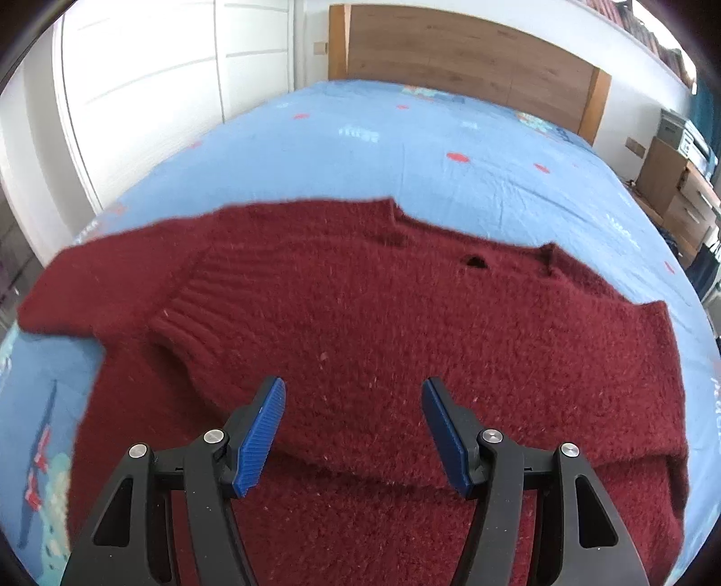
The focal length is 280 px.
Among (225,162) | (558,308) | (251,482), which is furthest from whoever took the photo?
(225,162)

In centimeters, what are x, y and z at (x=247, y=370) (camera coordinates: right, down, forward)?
(-5.8, 3.3, 13.9)

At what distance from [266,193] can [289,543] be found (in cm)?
31.5

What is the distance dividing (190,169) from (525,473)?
52.1 centimetres

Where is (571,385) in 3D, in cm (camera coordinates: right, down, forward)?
(12.9, 4.6, 12.6)

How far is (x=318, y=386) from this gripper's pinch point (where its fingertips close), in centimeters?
2.1

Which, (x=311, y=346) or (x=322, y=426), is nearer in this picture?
(x=322, y=426)

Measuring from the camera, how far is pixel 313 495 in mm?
109

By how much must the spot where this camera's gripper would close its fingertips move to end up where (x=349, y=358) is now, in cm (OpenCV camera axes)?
(-0.5, -1.0, 1.5)

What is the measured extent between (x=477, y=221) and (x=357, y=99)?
0.716 m

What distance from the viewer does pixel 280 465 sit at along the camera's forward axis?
117 millimetres

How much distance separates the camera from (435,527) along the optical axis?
0.097 metres

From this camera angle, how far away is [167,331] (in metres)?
0.150

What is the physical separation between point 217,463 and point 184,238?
21.9 centimetres

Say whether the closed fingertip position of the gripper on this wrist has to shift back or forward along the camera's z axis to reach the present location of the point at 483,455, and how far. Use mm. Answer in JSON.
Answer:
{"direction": "back", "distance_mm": 61}

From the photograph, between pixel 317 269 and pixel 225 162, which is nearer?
pixel 317 269

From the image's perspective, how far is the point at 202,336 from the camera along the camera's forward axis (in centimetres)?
15.0

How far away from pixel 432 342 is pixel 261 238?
6.07 inches

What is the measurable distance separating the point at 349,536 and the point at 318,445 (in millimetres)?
48

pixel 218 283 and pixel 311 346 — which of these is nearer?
pixel 311 346

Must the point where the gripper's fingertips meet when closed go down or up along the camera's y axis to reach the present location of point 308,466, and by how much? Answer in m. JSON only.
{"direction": "down", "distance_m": 0.039}

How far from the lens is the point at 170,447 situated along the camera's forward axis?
0.377ft

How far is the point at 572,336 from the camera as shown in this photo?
149mm

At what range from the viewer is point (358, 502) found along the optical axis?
107mm

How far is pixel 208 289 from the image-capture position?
0.174 metres

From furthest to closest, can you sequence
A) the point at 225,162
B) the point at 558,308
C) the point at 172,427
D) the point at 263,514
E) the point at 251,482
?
the point at 225,162 > the point at 558,308 > the point at 172,427 > the point at 263,514 > the point at 251,482

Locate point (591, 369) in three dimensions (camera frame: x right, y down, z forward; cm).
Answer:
(15.4, 4.0, 13.1)
